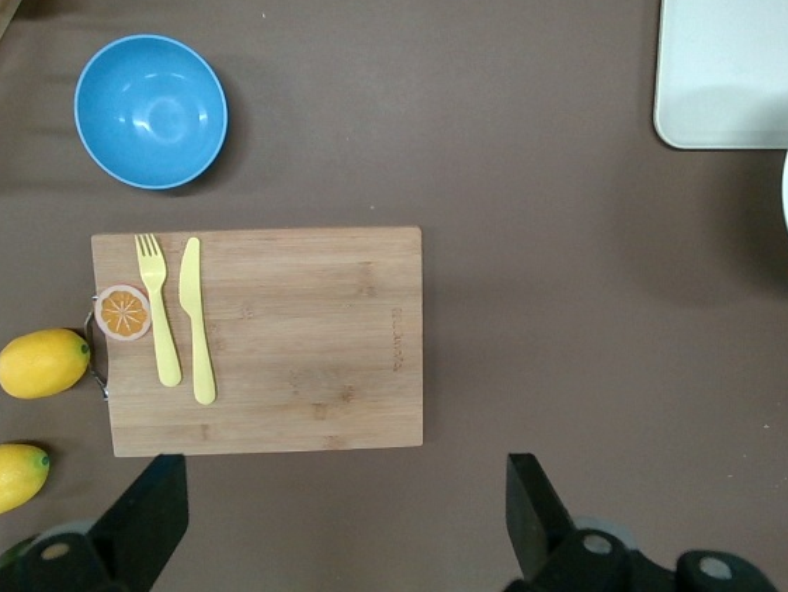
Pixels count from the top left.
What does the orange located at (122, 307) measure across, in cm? I'd put it at 6 centimetres.
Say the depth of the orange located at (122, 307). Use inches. 22 inches.
